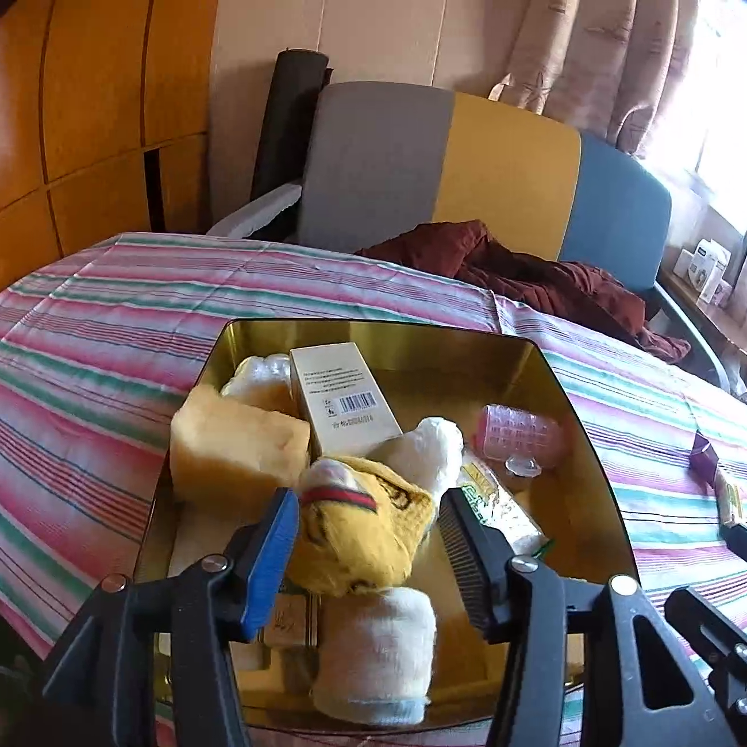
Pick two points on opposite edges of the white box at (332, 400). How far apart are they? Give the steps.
True size ≈ 5.2 cm
Opposite edges: (304, 413), (376, 382)
Apparent size = √((376 - 304)² + (413 - 382)²) = 78 px
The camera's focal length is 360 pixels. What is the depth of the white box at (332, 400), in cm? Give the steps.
Distance = focal length × true size / apparent size = 360 × 5.2 / 78 = 24.0 cm
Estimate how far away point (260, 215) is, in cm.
68.5
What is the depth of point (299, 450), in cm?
17.9
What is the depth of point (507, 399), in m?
0.318
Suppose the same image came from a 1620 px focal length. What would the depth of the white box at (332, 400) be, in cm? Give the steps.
Distance = focal length × true size / apparent size = 1620 × 5.2 / 78 = 108.0 cm
